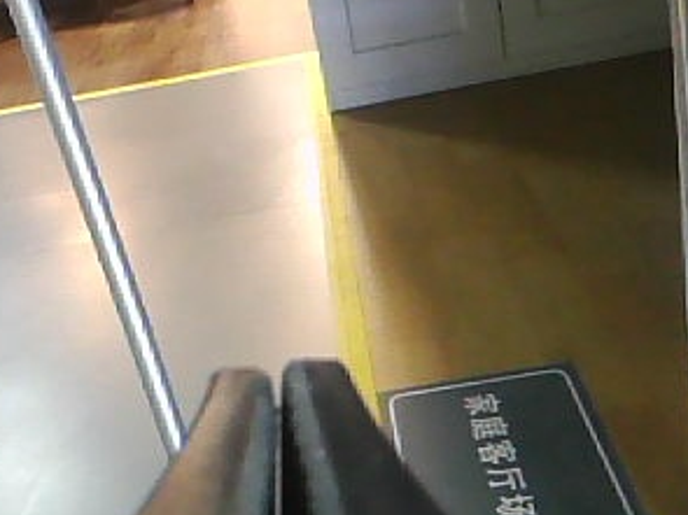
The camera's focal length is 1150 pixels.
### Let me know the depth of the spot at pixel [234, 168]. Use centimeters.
277.2 centimeters

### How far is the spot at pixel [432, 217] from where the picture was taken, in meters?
2.375 meters

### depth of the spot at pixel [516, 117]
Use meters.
2.791 meters

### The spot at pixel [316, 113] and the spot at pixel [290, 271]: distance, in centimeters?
84.8 centimeters

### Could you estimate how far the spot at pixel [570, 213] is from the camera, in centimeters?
228.5 centimeters

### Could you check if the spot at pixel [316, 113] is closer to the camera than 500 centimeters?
Yes

